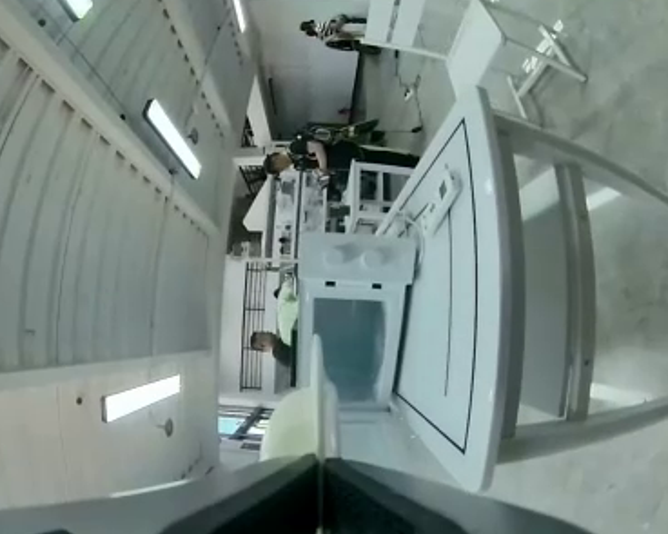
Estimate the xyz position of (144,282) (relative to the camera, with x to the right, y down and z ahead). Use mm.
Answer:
(-1966, 96, 2511)

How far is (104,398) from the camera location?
1404 mm

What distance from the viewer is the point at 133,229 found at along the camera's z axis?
2.37 m

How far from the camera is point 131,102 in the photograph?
7.021ft

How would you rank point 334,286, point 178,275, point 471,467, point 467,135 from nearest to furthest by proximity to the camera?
point 471,467, point 467,135, point 334,286, point 178,275

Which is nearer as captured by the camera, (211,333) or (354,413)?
(354,413)

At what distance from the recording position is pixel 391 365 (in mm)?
619

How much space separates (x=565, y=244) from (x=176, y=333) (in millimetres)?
3649

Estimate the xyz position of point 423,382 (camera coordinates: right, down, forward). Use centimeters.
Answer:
(17.7, 21.8, 48.4)

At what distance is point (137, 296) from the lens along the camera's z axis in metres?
2.38

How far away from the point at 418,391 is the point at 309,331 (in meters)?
0.27

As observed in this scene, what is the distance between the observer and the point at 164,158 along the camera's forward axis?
277.9 cm

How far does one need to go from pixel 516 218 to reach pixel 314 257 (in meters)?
0.35

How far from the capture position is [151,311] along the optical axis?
261.4 cm

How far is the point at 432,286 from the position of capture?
0.49m

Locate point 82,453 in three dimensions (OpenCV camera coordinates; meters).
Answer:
(-1.973, 1.341, 1.327)

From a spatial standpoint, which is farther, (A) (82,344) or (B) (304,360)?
(A) (82,344)

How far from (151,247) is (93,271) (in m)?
0.89

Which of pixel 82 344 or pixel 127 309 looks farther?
pixel 127 309

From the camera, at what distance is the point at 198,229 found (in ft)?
12.53

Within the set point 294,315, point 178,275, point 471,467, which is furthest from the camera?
point 178,275

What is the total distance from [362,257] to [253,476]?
49.5cm

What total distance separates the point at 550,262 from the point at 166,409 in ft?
11.86
